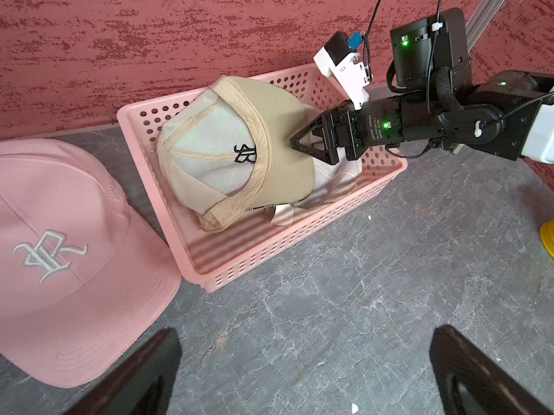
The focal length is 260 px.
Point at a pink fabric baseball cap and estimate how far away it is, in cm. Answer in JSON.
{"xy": [56, 272], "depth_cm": 25.2}
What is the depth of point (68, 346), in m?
0.255
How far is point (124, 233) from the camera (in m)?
0.320
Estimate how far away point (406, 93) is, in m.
0.315
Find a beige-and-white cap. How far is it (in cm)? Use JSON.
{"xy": [231, 165], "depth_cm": 41.0}
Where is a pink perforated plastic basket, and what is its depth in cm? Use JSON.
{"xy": [320, 91], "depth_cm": 50.9}
